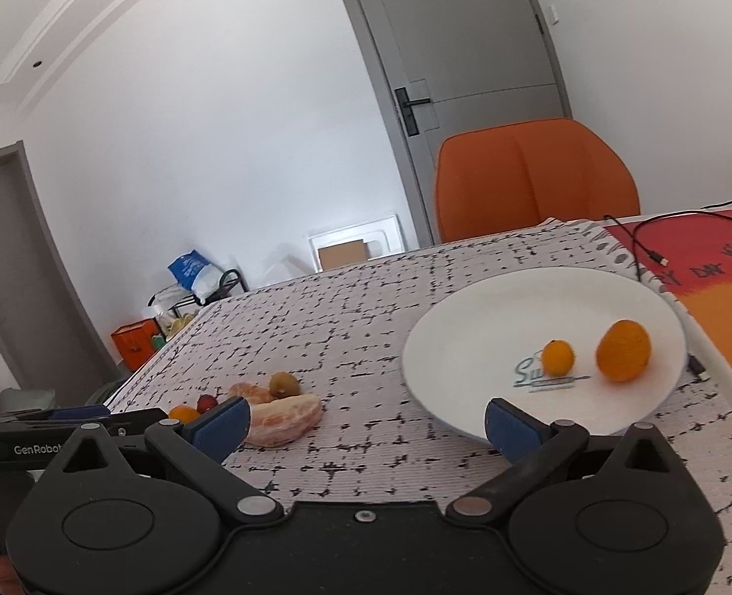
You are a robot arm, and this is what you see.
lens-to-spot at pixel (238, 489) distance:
5.9cm
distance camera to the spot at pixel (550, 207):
73.3cm
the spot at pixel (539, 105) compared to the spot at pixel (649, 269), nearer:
The spot at pixel (649, 269)
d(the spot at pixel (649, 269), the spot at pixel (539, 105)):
146.9cm
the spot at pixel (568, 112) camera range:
137.7cm
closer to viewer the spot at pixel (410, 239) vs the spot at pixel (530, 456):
The spot at pixel (530, 456)
